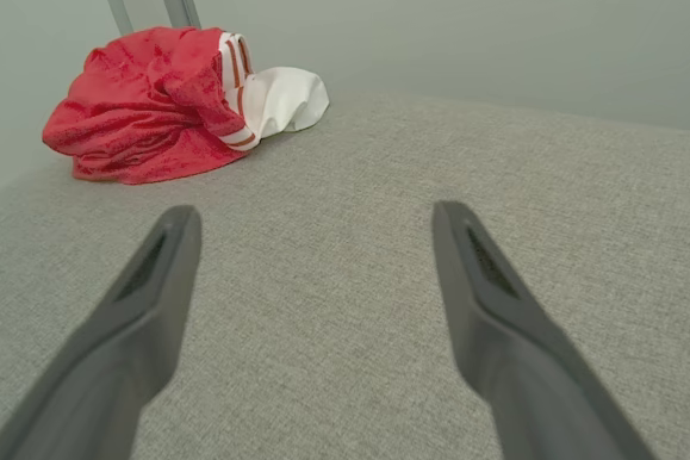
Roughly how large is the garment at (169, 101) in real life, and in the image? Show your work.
Actual size ≈ 20.2 cm
Opposite edges: (45, 126), (310, 73)
Size in the image = √((310 - 45)² + (126 - 73)²) = 270 px
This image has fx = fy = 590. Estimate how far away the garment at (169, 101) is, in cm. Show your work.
Depth = focal length · actual size / size in the image = 590 · 20.2 / 270 = 44.1 cm
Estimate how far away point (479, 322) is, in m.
0.084
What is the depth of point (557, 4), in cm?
63.6
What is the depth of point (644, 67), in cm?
61.1
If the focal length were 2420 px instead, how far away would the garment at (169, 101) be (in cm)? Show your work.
Depth = focal length · actual size / size in the image = 2420 · 20.2 / 270 = 181.1 cm
